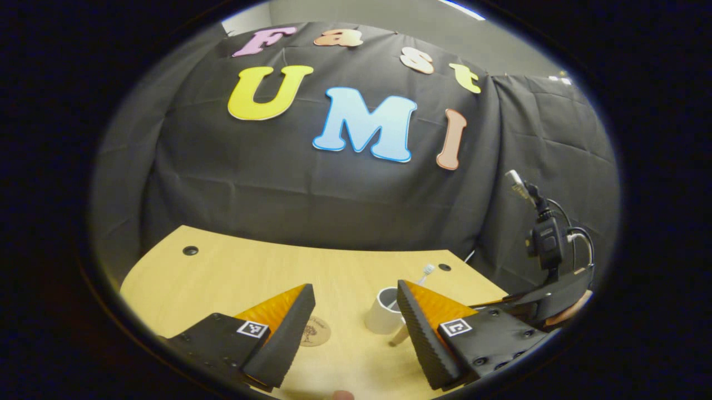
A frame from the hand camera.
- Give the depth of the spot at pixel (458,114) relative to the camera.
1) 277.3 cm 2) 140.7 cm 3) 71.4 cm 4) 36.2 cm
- 3
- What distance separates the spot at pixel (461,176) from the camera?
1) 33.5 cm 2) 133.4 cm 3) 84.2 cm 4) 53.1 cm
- 3
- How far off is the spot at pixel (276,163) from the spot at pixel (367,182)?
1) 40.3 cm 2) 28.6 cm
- 1
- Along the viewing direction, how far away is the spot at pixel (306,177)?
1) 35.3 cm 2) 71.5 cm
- 2
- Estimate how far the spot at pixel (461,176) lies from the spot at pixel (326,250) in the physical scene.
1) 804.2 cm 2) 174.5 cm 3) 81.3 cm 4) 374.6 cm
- 3
